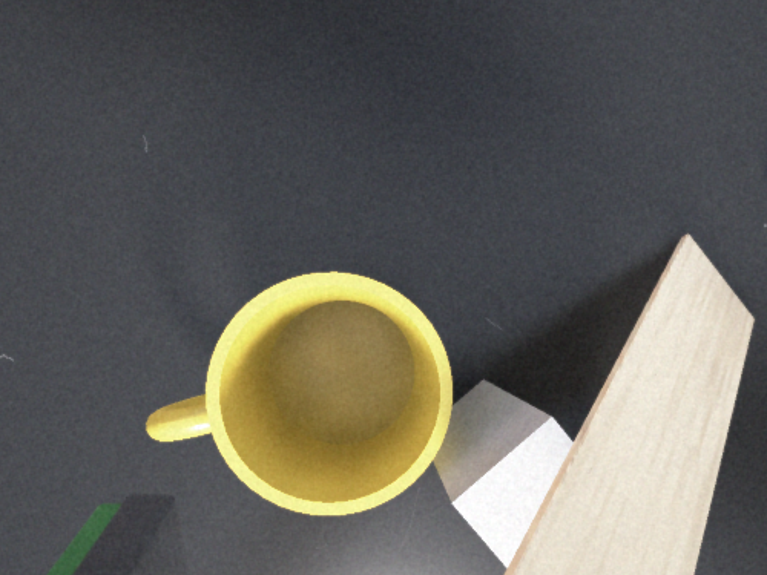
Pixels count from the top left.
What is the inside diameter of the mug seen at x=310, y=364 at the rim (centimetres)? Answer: 6.7 centimetres
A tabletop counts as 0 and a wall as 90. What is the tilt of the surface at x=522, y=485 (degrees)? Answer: 0°
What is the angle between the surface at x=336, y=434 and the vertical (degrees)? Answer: 89°
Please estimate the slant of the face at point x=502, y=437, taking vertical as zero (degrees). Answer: 0°
